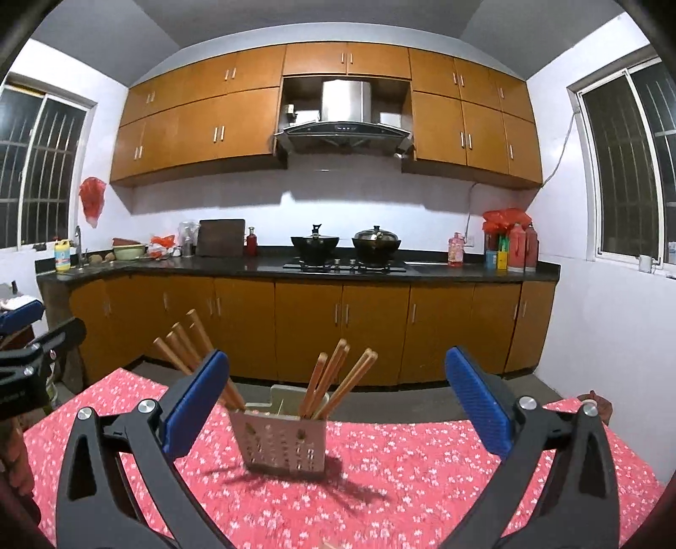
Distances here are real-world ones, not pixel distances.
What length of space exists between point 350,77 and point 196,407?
195.8cm

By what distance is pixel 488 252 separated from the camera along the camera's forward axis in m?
1.753

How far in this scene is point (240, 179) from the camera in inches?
73.84

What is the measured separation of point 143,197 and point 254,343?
72.21 inches

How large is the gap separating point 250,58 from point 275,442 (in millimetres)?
2207

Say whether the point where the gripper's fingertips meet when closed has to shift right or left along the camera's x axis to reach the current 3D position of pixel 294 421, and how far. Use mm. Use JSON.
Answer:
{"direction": "left", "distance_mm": 52}

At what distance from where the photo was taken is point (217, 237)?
188.0 cm

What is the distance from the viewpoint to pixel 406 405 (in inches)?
53.55

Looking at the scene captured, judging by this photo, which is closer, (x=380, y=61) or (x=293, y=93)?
(x=380, y=61)

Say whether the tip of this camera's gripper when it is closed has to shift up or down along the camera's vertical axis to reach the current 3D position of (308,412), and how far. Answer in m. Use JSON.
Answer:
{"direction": "down", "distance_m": 0.124}

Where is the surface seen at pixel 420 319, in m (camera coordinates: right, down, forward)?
(0.475, 0.258, 1.427)

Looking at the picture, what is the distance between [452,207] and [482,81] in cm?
110.8

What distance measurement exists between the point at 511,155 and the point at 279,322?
1965 mm

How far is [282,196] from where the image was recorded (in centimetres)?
188.8

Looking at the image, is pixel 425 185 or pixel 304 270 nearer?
pixel 304 270

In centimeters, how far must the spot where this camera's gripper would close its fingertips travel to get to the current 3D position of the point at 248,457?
31.6

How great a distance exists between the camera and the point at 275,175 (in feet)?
6.130

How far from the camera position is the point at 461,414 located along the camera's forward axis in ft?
3.979

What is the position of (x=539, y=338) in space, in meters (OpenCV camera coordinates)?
(1.467, 0.466, 1.436)

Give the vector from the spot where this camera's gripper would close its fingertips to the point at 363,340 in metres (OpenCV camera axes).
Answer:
(0.147, 0.338, 1.321)

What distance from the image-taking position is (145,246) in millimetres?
1847

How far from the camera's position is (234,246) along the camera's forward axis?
1890mm

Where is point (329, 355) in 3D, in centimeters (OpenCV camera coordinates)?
(-4.8, 47.3, 146.9)

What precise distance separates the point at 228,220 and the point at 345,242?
36.56 inches
